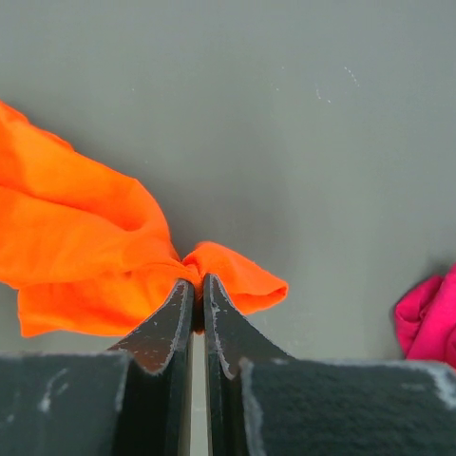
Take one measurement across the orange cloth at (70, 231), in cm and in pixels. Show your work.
True size ~ 15.8 cm
Opposite edges: (19, 308), (112, 170)
Apparent size = sqrt((112 - 19)**2 + (308 - 170)**2) = 166 px
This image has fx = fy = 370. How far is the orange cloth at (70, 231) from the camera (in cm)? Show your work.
Depth = focal length * true size / apparent size = 370 * 15.8 / 166 = 35.2 cm
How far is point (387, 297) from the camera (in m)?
0.406
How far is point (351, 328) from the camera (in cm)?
39.9
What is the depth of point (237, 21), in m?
0.442
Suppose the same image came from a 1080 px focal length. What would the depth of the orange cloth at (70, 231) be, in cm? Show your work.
Depth = focal length * true size / apparent size = 1080 * 15.8 / 166 = 102.8 cm
